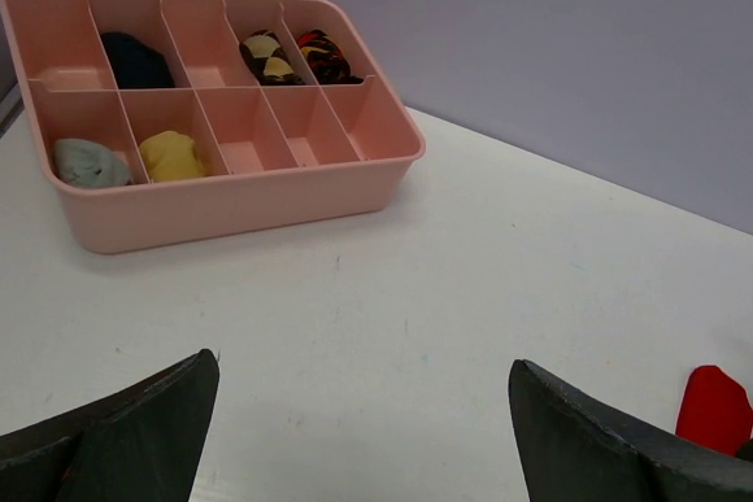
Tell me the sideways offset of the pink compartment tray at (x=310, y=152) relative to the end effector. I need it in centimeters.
left 7.4cm
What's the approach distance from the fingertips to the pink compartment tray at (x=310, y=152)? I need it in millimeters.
380mm
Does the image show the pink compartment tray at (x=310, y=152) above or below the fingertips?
above
